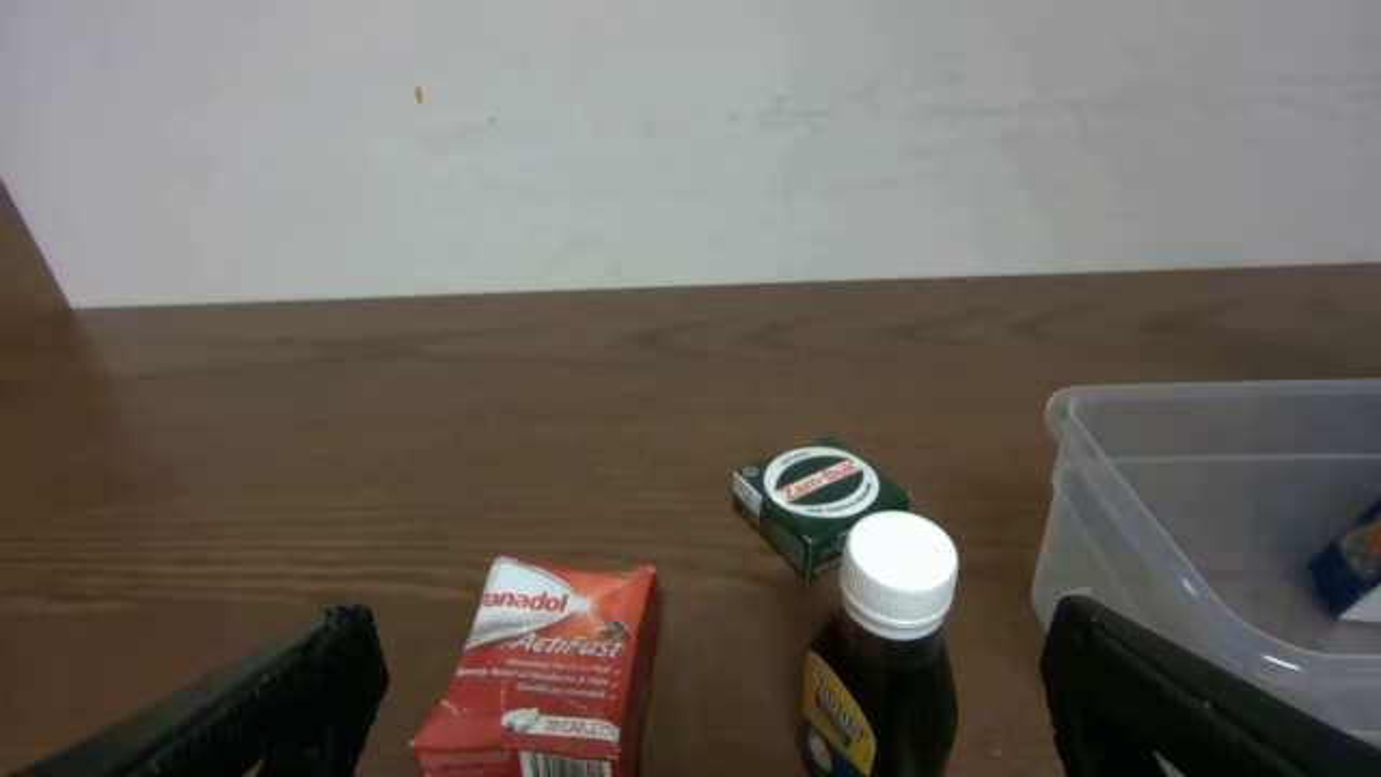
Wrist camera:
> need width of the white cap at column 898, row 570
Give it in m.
approx. 0.028 m
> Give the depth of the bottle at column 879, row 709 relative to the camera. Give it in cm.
approx. 19.8 cm
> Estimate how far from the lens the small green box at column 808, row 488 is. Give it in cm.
approx. 34.4 cm
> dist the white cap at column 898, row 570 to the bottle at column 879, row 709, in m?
approx. 0.047 m
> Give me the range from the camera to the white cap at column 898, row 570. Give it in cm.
approx. 18.1 cm
